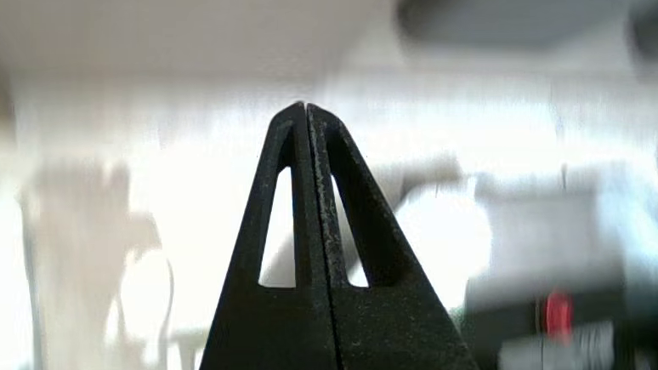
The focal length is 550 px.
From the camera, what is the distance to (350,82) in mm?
784

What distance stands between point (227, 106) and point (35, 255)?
0.995 feet

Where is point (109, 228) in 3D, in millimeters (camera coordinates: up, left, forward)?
(-54, 275, 668)

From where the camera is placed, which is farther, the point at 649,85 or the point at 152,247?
the point at 649,85

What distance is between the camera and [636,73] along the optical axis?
0.909 meters

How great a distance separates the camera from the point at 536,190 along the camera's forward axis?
0.834 metres

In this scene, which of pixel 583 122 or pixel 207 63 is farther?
pixel 583 122

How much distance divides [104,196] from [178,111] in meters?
0.145

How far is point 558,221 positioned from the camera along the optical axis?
83.0cm

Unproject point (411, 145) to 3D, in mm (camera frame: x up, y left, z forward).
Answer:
(56, -110, 794)

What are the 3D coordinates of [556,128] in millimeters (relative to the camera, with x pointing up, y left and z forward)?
(86, -330, 860)

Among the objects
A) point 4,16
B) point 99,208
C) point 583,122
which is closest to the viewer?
point 4,16

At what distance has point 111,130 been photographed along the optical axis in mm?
685

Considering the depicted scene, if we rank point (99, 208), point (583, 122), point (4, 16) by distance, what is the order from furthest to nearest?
point (583, 122) → point (99, 208) → point (4, 16)

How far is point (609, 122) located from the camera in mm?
887

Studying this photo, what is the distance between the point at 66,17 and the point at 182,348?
406 millimetres

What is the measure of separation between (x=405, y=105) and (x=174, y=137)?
327mm

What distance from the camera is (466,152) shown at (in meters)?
0.815

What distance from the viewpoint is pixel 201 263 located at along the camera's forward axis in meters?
0.692

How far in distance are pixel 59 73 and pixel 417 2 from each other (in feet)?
1.562

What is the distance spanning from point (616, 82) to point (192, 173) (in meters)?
0.662

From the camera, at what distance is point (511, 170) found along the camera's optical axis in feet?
2.723
